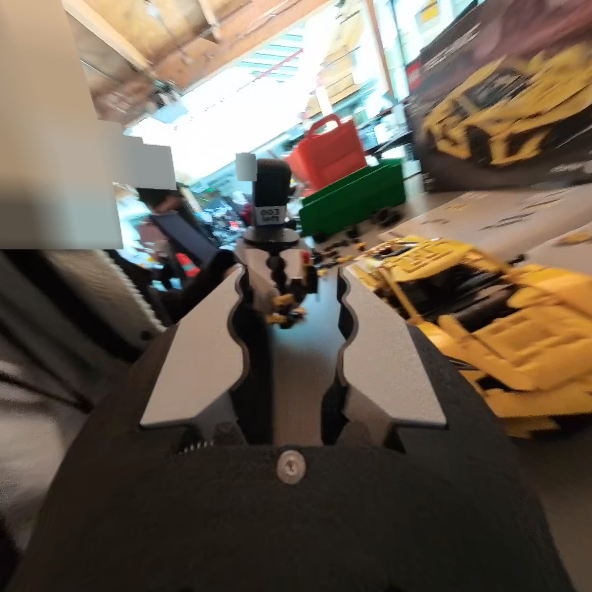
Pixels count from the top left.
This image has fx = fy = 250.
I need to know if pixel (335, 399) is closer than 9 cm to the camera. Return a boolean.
false

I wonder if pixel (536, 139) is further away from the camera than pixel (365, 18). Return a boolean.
false

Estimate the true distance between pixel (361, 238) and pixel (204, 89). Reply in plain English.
Pixel (361, 238) and pixel (204, 89) are 573.6 cm apart.

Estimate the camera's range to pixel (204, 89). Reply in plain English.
The picture puts pixel (204, 89) at a depth of 457.0 cm.

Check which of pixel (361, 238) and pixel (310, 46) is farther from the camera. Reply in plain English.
Comparing pixel (361, 238) with pixel (310, 46), the object at greater depth is pixel (310, 46).

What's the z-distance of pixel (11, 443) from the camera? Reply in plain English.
Pixel (11, 443) sits 19.6 cm from the camera.

